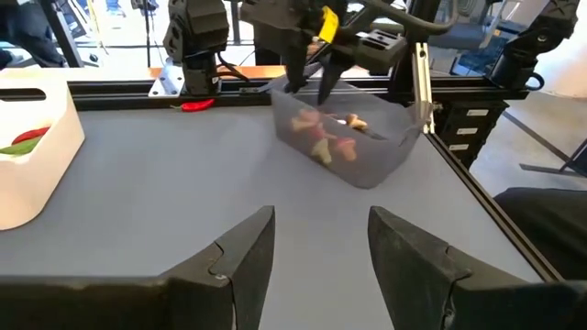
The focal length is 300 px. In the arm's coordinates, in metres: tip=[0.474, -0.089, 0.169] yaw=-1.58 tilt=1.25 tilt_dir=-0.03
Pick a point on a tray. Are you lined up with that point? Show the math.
Tray: pixel (368, 157)
Spot straight below the gripper: below the image
Gap right in the image ≈ 0.076 m
Gap up in the image ≈ 0.198 m
Image right, in the arm's axes = (cos(yaw), sin(yaw)) = (cos(-1.58), sin(-1.58)) = (-0.009, -1.000)
Image up, in the arm's axes = (-sin(yaw), cos(yaw)) = (1.000, -0.009)
Move = gap right × image right + gap up × image up = 0.076 × (-0.009, -1.000) + 0.198 × (1.000, -0.009) = (0.197, -0.078) m
New position = tip + move = (0.474, -0.089) + (0.197, -0.078) = (0.671, -0.167) m
Length of the move = √(0.197² + (-0.078)²) = 0.212 m
Lined up (within 0.02 m)? 0.212 ≥ 0.02, so no
